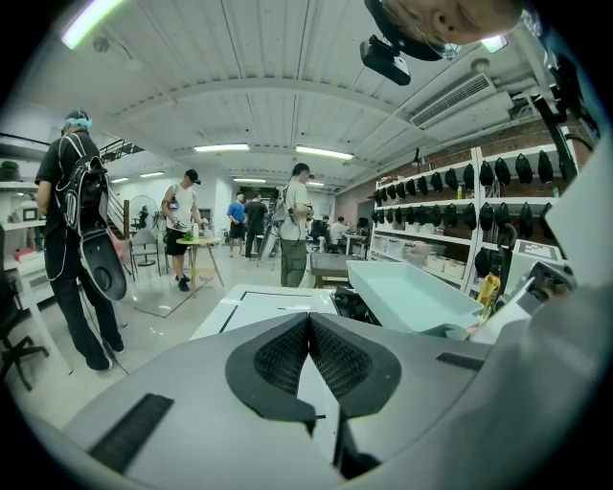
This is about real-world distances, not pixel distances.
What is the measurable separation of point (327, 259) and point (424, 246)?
1.422 meters

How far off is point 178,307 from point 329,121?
398.0cm

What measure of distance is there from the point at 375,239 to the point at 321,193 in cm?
319.9

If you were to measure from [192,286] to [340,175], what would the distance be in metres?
5.494

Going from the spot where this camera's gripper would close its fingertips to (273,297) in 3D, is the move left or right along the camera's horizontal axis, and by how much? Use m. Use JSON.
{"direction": "left", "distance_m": 0.116}

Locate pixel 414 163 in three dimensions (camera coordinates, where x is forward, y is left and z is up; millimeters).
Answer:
(2023, -1908, 1379)

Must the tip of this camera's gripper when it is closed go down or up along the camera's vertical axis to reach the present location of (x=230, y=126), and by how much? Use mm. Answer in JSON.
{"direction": "up", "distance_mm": 2589}

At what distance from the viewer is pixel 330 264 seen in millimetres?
1375

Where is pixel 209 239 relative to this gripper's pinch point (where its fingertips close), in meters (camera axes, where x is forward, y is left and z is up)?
(1.800, 1.451, 0.069)

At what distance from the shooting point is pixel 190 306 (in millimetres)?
1501

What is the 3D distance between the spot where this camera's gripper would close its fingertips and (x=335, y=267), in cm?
121.6

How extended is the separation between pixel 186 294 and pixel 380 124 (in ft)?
14.003

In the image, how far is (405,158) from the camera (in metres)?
2.775

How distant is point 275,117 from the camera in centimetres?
229.4

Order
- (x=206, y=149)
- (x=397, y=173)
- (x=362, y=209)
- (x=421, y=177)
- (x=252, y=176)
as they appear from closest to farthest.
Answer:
(x=421, y=177)
(x=206, y=149)
(x=397, y=173)
(x=362, y=209)
(x=252, y=176)

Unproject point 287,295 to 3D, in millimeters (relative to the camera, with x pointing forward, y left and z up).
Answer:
(473, 64, -187)

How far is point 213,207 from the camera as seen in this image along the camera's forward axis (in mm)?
4496

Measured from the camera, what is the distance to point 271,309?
14.80 inches

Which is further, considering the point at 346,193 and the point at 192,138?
the point at 346,193

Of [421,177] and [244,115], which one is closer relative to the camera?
[421,177]

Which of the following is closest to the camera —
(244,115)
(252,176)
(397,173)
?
(244,115)

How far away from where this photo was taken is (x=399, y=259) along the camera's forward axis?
2128 millimetres

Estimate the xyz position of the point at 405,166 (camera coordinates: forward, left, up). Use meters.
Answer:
(2.880, -2.415, 1.827)

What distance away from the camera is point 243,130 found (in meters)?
2.696

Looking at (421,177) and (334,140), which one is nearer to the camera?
(421,177)

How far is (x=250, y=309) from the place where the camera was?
1.186ft

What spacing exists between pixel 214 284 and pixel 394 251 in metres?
3.159
